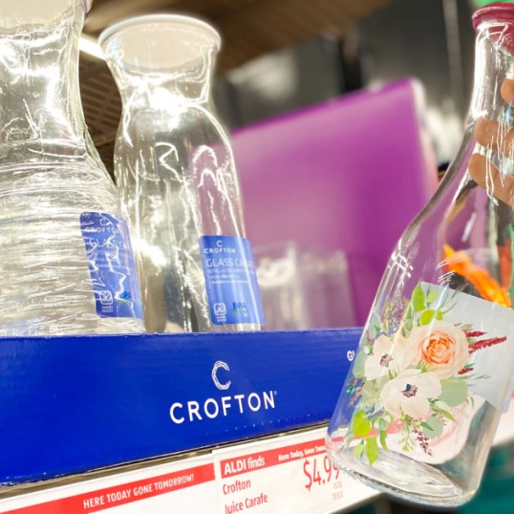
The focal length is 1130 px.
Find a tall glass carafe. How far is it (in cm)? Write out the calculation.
Pixel: (180, 180)
Opposite edges: (150, 17), (209, 329)
Size in pixels = sqrt((209 - 150)^2 + (329 - 17)^2) = 318 px
Physical size ≈ 24.9 cm
Depth = focal length * physical size / size in pixels = 1130 * 24.9 / 318 = 88.5 cm
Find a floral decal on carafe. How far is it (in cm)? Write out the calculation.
Pixel: (422, 377)
Opposite edges: (368, 461), (473, 299)
Size in pixels = sqrt((473 - 368)^2 + (461 - 299)^2) = 193 px
Physical size ≈ 12.0 cm
Depth = focal length * physical size / size in pixels = 1130 * 12.0 / 193 = 70.3 cm
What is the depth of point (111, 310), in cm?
72.2
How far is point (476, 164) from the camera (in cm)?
81.5
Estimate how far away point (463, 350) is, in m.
0.699
